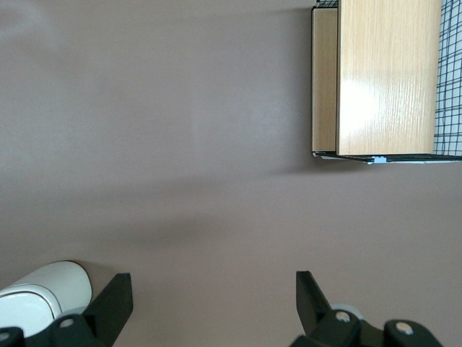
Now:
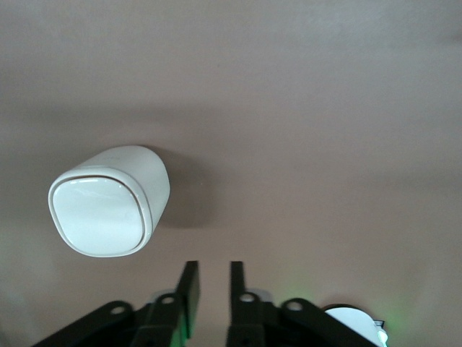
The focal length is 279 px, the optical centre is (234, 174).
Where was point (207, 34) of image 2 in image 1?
[112, 184]
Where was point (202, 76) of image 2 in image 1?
[111, 210]
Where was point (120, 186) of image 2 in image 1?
[40, 298]
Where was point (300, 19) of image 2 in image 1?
[170, 171]
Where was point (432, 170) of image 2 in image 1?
[284, 259]
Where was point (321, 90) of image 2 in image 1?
[192, 212]
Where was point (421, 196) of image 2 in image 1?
[282, 280]
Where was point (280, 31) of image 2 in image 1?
[158, 179]
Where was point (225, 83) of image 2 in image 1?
[127, 213]
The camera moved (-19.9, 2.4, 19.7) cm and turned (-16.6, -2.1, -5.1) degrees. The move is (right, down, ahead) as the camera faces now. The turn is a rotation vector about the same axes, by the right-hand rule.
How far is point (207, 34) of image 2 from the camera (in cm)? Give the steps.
In image 1: (112, 184)
Lens distortion: small
With the camera's turn undone = (112, 184) rotated by (16.6, 2.1, 5.1) degrees = (123, 91)
Parallax in x = 123 − 207 = -84 px
Pixels from centre = 123 − 234 = -111 px
Depth = (focal length × move right − pixels from centre × move ahead) ÷ parallax = (279 × (-19.9) − (-111) × 19.7) ÷ (-84) = (-5552.1 − (-2186.7)) ÷ (-84) = -3365.4 ÷ (-84) = 40.1 cm
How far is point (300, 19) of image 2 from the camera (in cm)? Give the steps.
In image 1: (170, 171)
Lens distortion: small
With the camera's turn undone = (170, 171) rotated by (16.6, 2.1, 5.1) degrees = (182, 82)
Parallax in x = 182 − 300 = -118 px
Pixels from centre = 182 − 234 = -52 px
Depth = (focal length × move right − pixels from centre × move ahead) ÷ parallax = (279 × (-19.9) − (-52) × 19.7) ÷ (-118) = (-5552.1 − (-1024.4)) ÷ (-118) = -4527.7 ÷ (-118) = 38.4 cm
